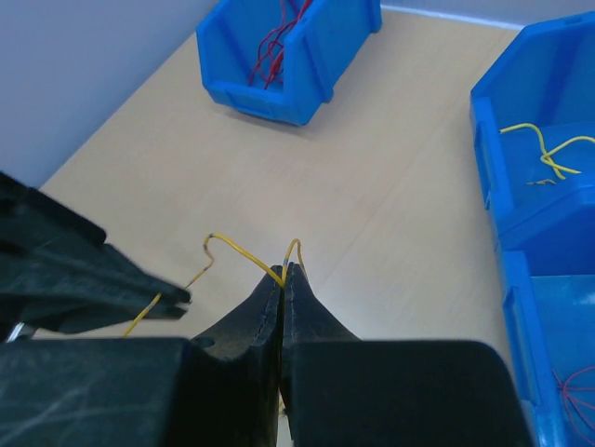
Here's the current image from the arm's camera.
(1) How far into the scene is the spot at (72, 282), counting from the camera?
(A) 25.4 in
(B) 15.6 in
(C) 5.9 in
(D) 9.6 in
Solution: C
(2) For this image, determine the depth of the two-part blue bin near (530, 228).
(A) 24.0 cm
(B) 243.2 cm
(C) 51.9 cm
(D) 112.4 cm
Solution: A
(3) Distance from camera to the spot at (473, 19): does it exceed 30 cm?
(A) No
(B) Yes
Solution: B
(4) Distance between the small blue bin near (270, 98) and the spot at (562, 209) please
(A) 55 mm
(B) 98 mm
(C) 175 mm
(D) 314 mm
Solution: D
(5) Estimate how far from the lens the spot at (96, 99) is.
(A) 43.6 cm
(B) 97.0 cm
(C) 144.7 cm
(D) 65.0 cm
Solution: D
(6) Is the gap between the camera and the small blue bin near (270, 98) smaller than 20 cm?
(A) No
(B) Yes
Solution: A
